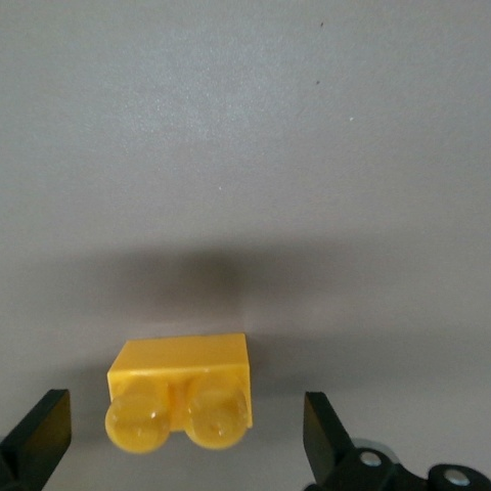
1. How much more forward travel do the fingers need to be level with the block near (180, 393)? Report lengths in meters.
0.005 meters
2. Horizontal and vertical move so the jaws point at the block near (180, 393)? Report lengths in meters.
0.004 meters left / 0.000 meters up
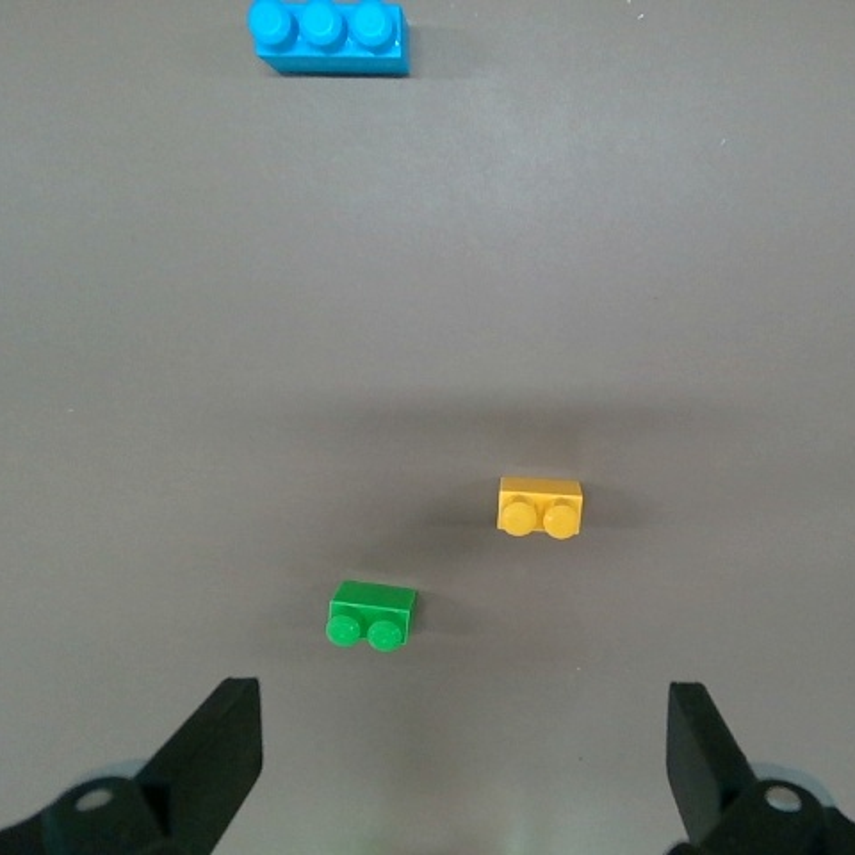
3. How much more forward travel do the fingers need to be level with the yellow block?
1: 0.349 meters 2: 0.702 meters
1: 0.349 meters
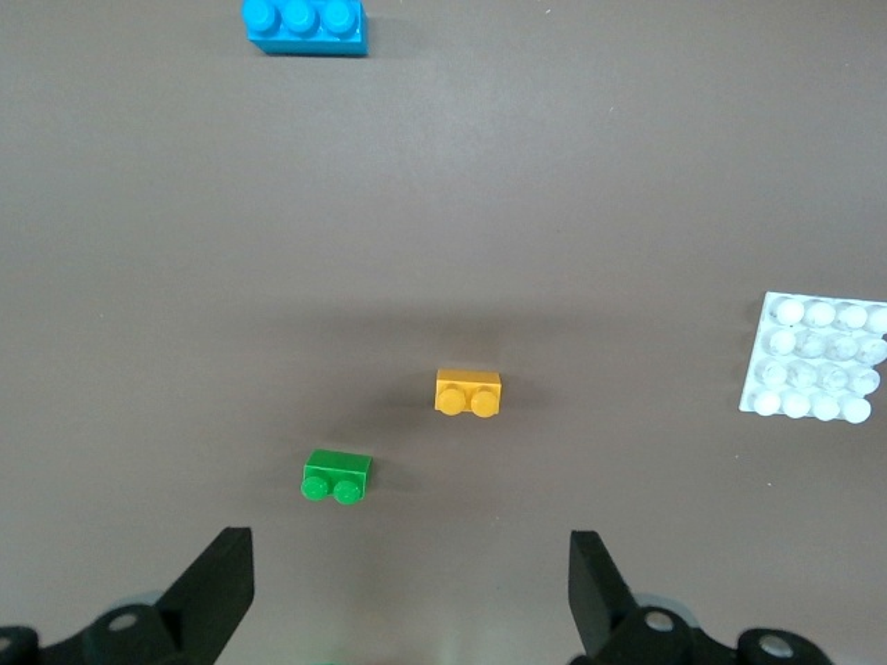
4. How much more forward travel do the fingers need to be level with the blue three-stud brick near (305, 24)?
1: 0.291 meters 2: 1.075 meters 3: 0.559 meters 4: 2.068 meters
1: 0.291 meters
